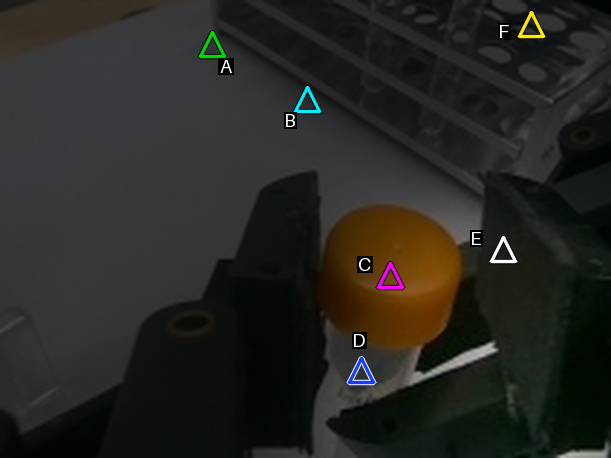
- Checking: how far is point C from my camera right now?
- Estimated at 8.9 centimeters.
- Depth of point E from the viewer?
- Maybe 8.9 centimeters.
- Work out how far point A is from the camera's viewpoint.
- It's 41.9 centimeters away.
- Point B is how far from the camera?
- About 38.0 centimeters.
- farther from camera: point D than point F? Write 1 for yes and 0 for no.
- 0
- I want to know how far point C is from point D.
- The distance is about 1.9 centimeters.
